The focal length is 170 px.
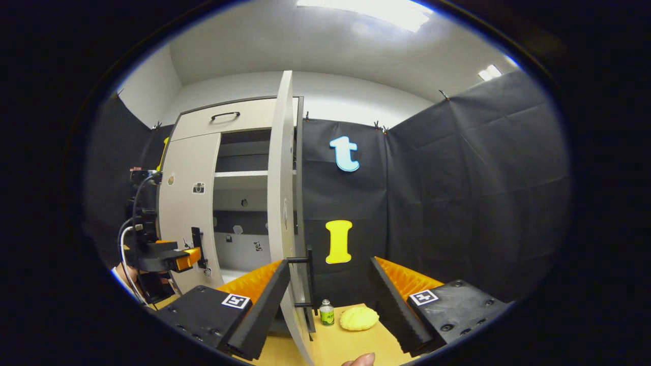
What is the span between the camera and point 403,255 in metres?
0.85

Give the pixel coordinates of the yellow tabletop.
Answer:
(351, 340)

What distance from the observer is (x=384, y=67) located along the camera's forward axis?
124.0 centimetres

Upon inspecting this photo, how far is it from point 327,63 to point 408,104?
3.376ft

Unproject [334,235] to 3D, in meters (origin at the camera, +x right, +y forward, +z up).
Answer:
(0.049, 0.916, -0.320)

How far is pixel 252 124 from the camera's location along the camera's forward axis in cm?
45.2

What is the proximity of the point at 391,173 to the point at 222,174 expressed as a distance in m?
1.01

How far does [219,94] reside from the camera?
40.59 inches

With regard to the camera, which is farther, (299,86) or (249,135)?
(299,86)

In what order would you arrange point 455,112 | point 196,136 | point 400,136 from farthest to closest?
point 400,136 → point 455,112 → point 196,136

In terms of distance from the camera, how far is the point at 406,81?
1.39m

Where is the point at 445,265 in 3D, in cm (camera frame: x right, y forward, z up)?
(60.7, 57.8, -45.4)

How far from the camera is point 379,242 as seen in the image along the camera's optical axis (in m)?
0.98

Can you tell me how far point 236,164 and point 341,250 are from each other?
0.79m

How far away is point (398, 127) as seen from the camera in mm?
1047

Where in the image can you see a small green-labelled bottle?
[326, 312]

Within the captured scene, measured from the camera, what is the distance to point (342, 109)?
3.952ft

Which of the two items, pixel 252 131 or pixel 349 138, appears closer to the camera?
pixel 252 131

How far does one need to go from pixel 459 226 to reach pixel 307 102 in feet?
4.59
